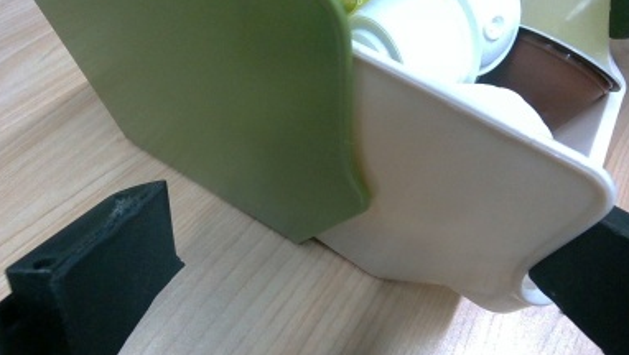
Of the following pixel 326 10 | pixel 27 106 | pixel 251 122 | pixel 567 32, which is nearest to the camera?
pixel 326 10

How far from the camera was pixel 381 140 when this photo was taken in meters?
0.08

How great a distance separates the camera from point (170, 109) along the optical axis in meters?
0.14

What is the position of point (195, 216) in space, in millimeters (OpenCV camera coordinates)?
(-60, 20, 180)

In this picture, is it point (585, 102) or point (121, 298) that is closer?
point (121, 298)

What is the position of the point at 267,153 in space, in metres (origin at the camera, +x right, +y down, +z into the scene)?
(-0.016, -0.008, 0.121)

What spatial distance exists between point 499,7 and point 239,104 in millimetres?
91

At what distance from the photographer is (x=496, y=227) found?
3.00 inches

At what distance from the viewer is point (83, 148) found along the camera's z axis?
0.670ft

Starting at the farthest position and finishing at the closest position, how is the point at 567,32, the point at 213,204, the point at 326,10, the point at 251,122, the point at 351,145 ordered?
the point at 213,204 > the point at 567,32 > the point at 251,122 > the point at 351,145 > the point at 326,10

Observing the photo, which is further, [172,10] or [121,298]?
[172,10]

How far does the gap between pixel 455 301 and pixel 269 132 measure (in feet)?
0.37

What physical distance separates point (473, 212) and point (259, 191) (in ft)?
0.30

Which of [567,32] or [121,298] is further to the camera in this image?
[567,32]

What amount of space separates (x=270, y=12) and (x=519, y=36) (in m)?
0.11

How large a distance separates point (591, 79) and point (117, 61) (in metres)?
0.18

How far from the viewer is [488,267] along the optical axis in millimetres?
88

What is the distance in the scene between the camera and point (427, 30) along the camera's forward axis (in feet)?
0.33

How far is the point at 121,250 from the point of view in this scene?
0.07 metres

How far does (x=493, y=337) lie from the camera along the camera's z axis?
0.15m

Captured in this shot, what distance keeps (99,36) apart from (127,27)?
2.5cm

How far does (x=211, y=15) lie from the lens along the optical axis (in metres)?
0.09

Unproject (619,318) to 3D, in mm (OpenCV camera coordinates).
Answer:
(55, 25, 63)
